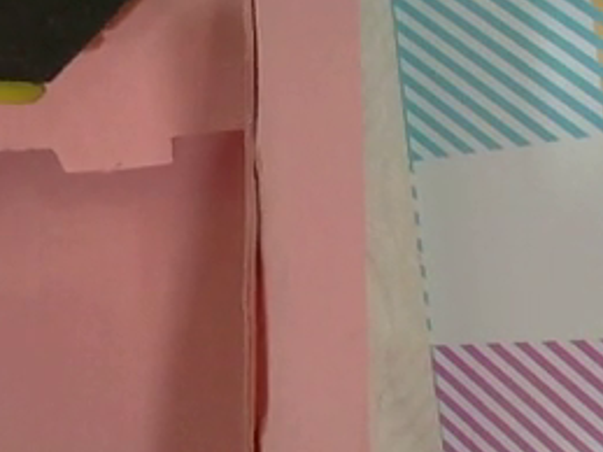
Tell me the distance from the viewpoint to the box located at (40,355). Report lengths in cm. 15.3
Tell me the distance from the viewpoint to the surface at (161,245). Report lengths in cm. 14.7
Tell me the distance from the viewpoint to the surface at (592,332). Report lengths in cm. 39.9
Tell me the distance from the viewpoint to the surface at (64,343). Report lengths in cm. 15.1
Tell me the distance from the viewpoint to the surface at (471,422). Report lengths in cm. 42.4
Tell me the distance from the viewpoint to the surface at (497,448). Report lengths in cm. 42.0
